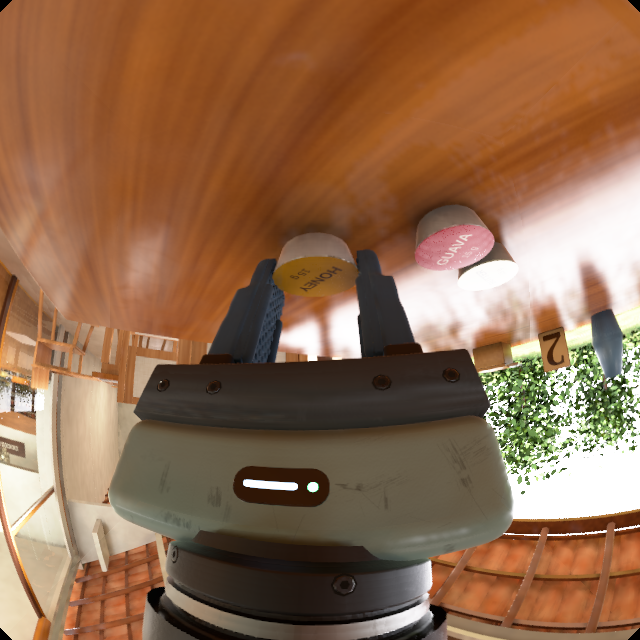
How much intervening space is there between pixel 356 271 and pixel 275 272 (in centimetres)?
4.0

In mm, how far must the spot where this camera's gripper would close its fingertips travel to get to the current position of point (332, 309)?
104

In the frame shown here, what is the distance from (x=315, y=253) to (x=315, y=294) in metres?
0.041

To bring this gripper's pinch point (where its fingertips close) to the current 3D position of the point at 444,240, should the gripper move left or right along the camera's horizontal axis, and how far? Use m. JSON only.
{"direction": "right", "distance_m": 0.061}

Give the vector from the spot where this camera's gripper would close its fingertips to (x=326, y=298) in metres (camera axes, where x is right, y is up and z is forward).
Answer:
(0.006, -0.007, 0.076)

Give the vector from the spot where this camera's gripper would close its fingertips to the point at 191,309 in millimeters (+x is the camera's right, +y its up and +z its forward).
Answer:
(-123, -15, 86)

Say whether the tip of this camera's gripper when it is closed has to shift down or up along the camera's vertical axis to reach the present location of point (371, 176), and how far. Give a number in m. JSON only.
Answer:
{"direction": "up", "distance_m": 0.035}

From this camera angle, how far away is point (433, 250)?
0.412 feet

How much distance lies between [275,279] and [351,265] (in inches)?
1.55

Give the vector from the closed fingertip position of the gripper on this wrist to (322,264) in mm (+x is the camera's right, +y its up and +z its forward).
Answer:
(2, 0, -29)

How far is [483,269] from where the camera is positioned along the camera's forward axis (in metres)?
0.143

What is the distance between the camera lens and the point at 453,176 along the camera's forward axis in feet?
0.316

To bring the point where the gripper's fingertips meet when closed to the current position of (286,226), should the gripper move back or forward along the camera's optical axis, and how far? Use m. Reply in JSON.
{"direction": "back", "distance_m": 0.019}

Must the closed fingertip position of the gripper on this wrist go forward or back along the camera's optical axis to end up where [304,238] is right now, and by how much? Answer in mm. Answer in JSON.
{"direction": "back", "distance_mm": 28}

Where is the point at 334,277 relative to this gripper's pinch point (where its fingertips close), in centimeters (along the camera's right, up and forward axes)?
(0.8, -0.4, -1.6)

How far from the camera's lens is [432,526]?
0.034 metres

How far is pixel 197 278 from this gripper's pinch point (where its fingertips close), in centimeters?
9.4

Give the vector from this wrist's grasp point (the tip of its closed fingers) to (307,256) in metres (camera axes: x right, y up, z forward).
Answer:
(-0.005, 0.003, -0.035)

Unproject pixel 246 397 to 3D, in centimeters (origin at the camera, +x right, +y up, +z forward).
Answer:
(-1.8, -1.9, 6.2)

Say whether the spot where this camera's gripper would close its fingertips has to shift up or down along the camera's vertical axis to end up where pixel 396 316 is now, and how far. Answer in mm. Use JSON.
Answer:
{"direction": "down", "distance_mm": 24}
